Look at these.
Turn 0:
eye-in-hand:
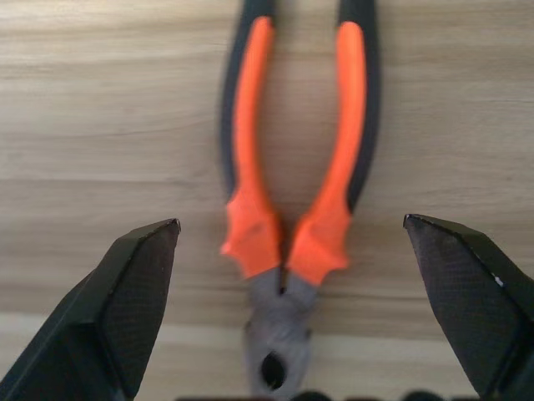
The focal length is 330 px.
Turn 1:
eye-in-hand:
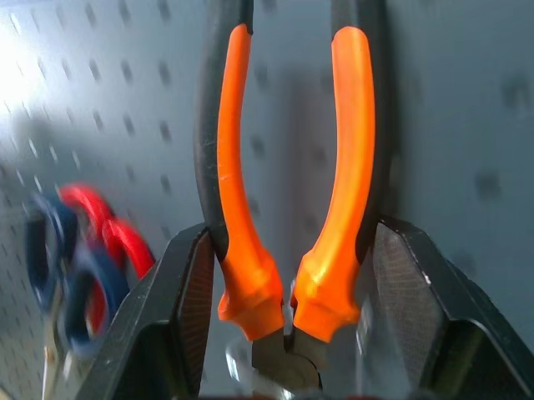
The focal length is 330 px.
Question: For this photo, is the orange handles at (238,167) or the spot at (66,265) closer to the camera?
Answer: Pretty sure it's the orange handles at (238,167).

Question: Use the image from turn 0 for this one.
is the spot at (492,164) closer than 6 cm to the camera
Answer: No

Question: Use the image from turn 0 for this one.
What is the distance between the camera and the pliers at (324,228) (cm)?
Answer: Roughly 11.3 cm.

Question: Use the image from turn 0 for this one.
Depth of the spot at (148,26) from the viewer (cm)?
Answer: Roughly 12.7 cm from the viewpoint.

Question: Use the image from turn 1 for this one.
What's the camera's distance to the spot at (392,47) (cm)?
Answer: About 9.2 cm from the camera.

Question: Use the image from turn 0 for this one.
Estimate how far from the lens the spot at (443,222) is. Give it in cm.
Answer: Around 9.2 cm.

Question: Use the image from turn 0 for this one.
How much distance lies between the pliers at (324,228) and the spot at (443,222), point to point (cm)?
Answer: The distance is about 3.7 cm.

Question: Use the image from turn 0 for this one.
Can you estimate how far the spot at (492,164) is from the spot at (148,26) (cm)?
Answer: About 14.1 cm, straight-line.

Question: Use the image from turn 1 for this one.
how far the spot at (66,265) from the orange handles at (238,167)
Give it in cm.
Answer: Roughly 15.2 cm in a straight line.

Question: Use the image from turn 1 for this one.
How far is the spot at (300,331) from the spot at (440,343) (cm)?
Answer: Just about 3.8 cm.

